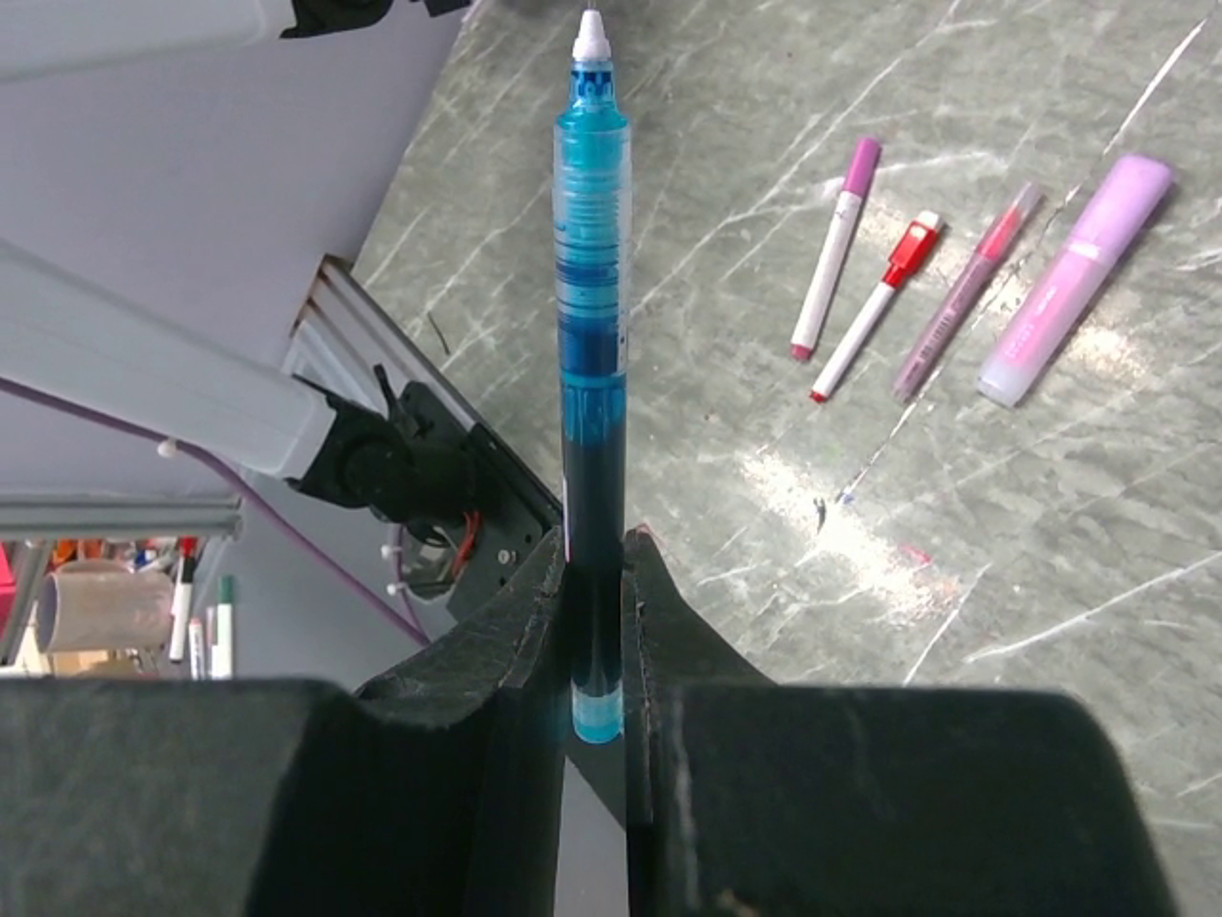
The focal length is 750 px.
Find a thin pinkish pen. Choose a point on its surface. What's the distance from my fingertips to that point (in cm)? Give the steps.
Where the fingertips would meet: at (598, 547), depth ≈ 14.9 cm
Thin pinkish pen: at (967, 287), depth ≈ 36.6 cm
Forward = object depth - fingertip depth = 36.6 - 14.9 = 21.7 cm
Right of the fingertips ≈ 17.3 cm
Down from the fingertips ≈ -10.0 cm
Straight-line distance = √(forward² + right² + down²) = √(21.7² + 17.3² + (-10.0)²) = 29.5 cm
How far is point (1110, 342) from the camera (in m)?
0.336
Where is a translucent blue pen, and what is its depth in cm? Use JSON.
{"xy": [592, 325], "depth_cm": 10.0}
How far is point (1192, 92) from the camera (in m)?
0.325
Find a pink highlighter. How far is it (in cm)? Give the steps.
Location: (1075, 279)
Edge pixels: (1051, 263), (1097, 294)
Span in pixels = √((1097 - 1051)² + (294 - 263)²) = 55 px
True span ≈ 2.4 cm
Distance = focal length · true span / span in pixels = 750 · 2.4 / 55 = 32.7 cm
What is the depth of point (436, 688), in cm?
7.1
